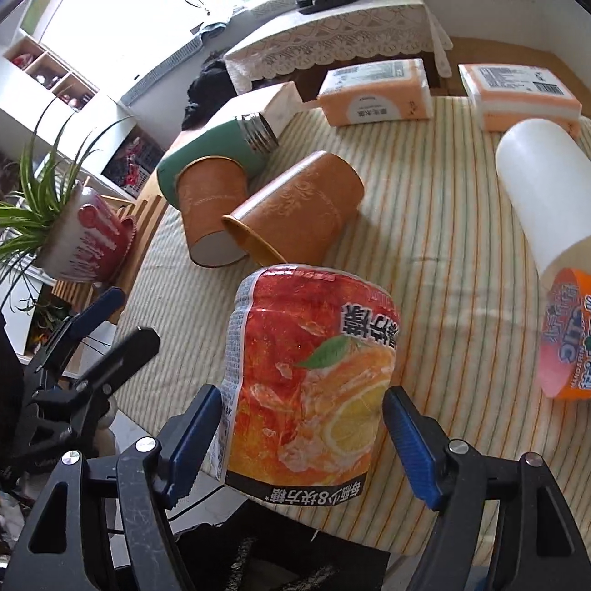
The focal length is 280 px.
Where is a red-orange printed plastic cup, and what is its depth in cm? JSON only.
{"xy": [308, 378], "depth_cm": 10.0}
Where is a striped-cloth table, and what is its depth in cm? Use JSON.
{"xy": [458, 282], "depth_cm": 15.9}
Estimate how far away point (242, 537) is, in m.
0.34
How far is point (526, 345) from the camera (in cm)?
12.8
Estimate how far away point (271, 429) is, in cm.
9.8
